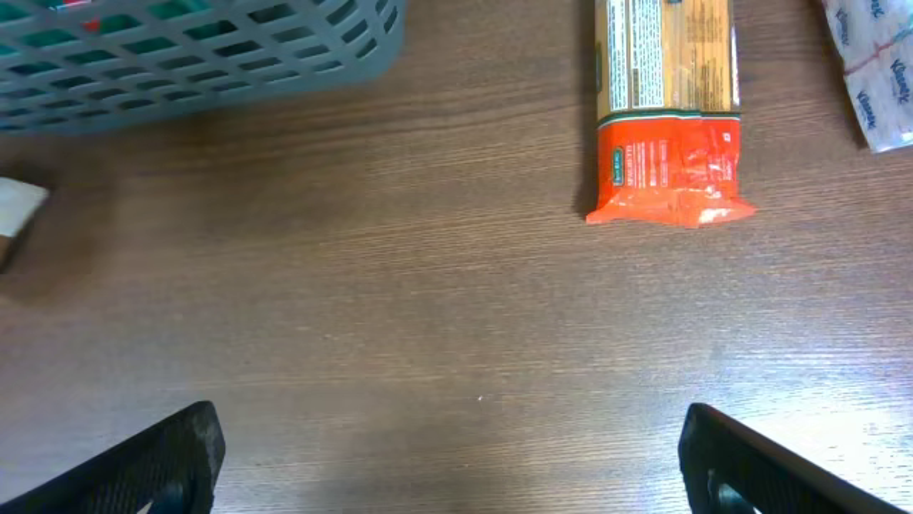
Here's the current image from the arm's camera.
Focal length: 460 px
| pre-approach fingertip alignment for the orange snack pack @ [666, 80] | 13.2 centimeters to the right, 5.2 centimeters up |
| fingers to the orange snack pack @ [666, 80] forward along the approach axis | 23.6 centimeters |
